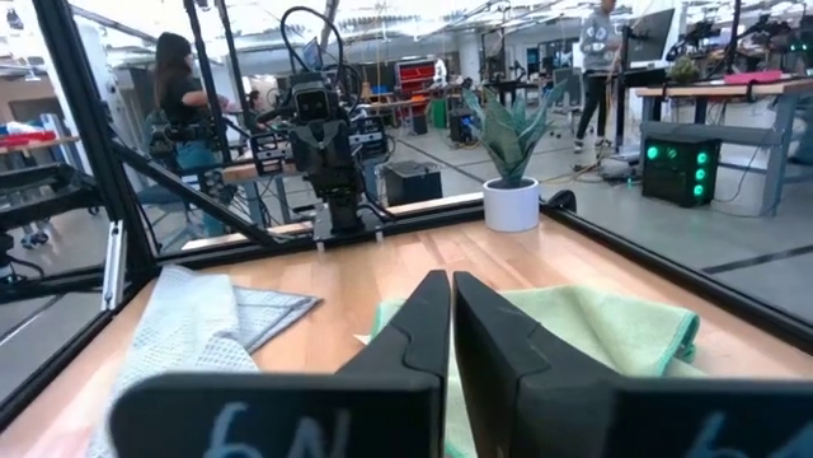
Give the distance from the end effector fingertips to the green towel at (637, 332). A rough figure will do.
13 inches
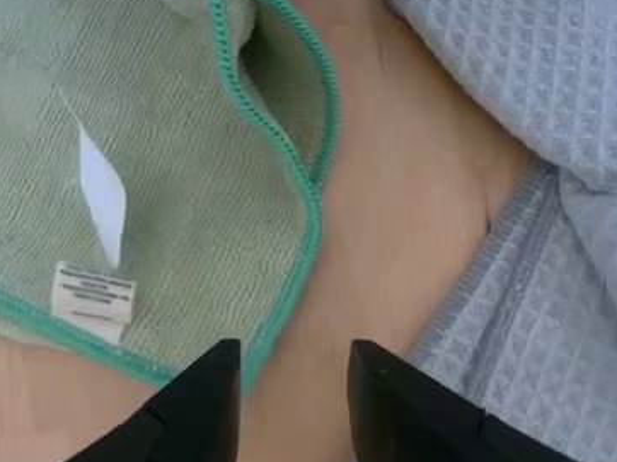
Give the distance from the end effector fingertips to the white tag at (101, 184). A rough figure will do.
5 inches
